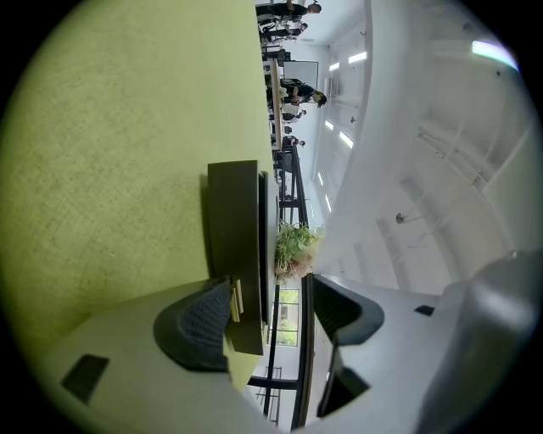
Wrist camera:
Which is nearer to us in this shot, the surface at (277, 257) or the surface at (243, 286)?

The surface at (243, 286).

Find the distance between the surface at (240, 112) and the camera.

0.169 m.

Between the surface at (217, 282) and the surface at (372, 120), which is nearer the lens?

The surface at (217, 282).

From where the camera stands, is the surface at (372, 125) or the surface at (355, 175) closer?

The surface at (372, 125).

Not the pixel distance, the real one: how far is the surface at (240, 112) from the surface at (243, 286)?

0.237 m.

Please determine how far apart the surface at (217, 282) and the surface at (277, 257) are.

0.175 m.

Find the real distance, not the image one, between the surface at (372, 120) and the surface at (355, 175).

1.086 m.

